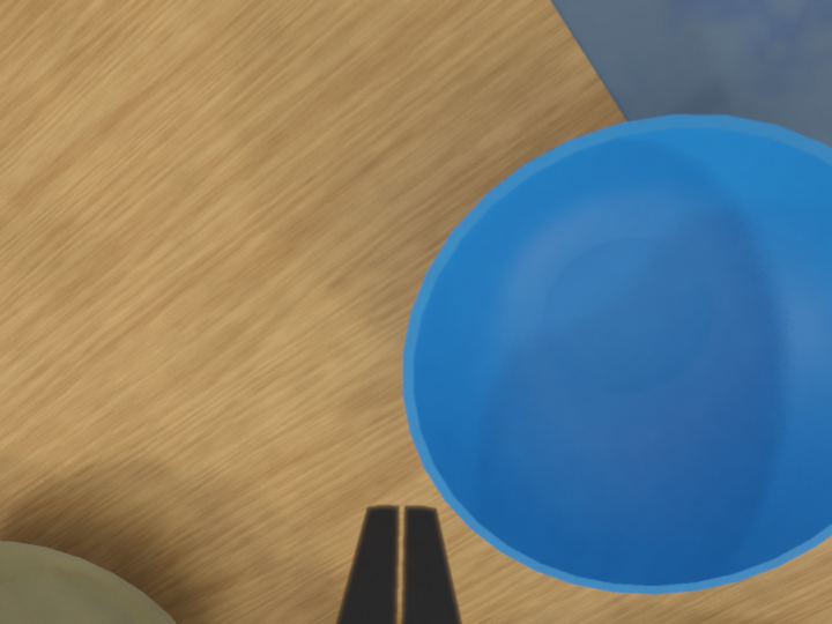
How much more must the gripper move forward for its fingers to be level with the bowl @ column 637, row 356? Round it.
10 centimeters
How far forward is the point at column 504, row 146, measured from the fingertips along where the gripper points? Round it.
13 centimeters
Do I correct left or right to get aligned with the bowl @ column 637, row 356?
right
Estimate the straight-line distance from the gripper tips to the point at column 762, row 447. Round it.
15 centimeters
Distance between end-effector fingertips and the point at column 110, row 260? Round it.
16 centimeters
